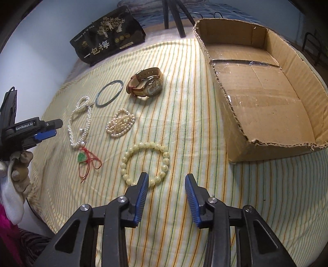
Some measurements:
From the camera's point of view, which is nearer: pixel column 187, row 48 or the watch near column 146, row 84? the watch near column 146, row 84
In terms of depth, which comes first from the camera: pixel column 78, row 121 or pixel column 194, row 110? pixel column 194, row 110
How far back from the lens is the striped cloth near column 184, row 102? 16.2 cm
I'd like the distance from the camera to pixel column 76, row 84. 31.2 cm
